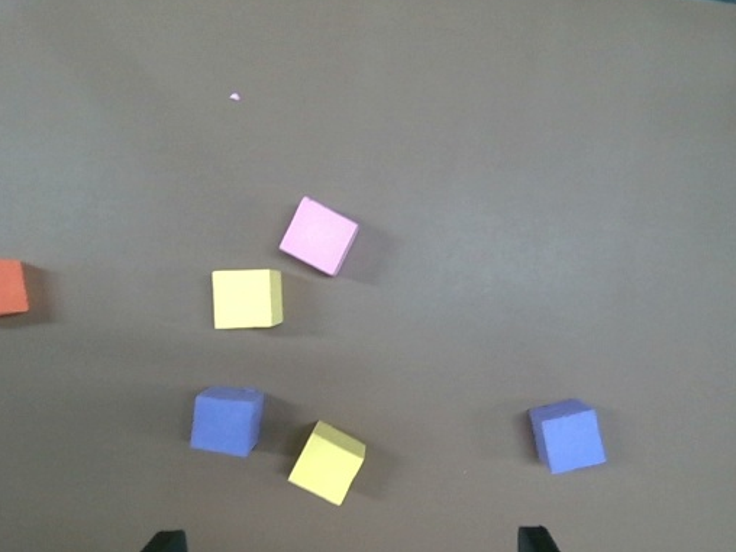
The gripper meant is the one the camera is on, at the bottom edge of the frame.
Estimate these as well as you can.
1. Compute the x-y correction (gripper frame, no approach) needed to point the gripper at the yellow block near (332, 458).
Left 4.9 centimeters, down 12.6 centimeters.
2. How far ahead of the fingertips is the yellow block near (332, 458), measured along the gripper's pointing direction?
42.4 centimeters.
